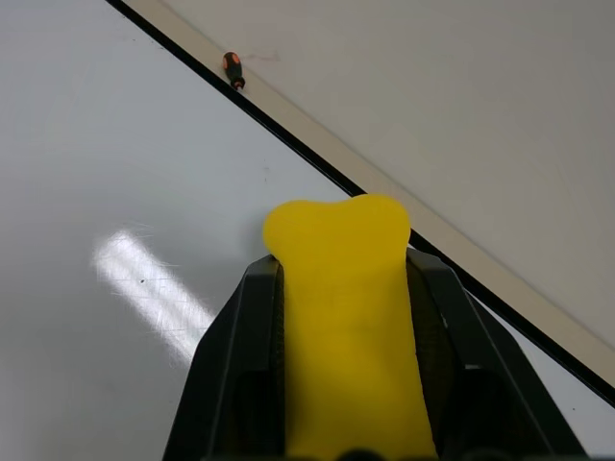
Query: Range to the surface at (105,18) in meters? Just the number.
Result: 0.136
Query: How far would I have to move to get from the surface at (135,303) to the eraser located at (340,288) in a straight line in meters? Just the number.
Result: 0.057
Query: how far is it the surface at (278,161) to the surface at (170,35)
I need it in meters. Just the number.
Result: 0.066
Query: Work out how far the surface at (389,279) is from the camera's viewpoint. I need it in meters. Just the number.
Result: 0.090
